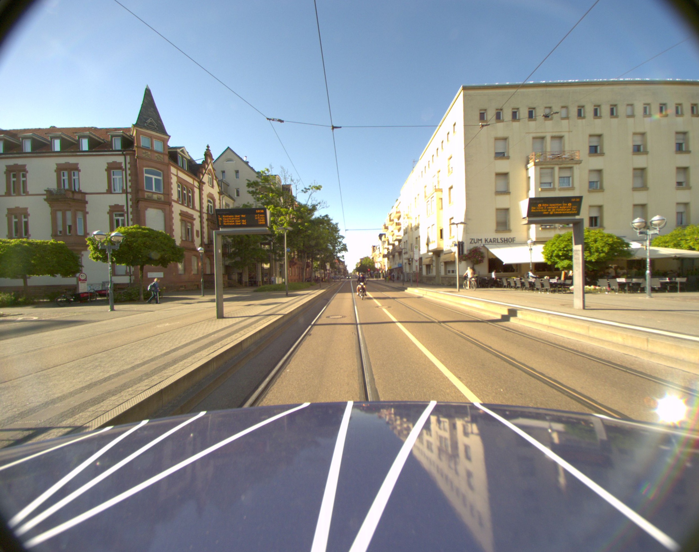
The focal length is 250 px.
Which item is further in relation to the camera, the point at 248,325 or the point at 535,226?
the point at 535,226

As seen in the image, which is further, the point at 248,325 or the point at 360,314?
the point at 360,314

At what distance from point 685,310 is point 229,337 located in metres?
14.7

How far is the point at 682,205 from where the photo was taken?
22897 millimetres

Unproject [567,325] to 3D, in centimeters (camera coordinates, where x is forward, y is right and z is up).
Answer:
(587, 517, -111)

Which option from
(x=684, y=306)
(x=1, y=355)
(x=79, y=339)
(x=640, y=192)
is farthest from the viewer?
(x=640, y=192)

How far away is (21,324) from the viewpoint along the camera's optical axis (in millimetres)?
9359

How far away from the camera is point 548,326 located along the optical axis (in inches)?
242

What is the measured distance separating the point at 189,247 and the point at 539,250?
3555cm

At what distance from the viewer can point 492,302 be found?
35.3 feet

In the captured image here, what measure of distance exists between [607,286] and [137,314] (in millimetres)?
26069

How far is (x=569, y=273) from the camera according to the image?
63.6ft

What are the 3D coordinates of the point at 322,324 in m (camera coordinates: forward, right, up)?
(8.48, -0.98, -1.58)

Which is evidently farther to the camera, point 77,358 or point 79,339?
point 79,339

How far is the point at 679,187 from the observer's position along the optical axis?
22764 mm

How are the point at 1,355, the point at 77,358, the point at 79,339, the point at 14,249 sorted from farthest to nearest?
the point at 14,249 > the point at 79,339 > the point at 1,355 > the point at 77,358

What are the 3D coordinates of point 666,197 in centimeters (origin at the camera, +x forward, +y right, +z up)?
(2258, 2906, 746)

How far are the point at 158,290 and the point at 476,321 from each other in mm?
17413

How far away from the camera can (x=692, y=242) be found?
53.9 ft

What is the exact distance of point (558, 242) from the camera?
54.3 feet

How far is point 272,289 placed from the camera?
23.6 meters

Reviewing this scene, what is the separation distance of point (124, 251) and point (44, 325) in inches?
287

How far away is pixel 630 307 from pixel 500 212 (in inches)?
622
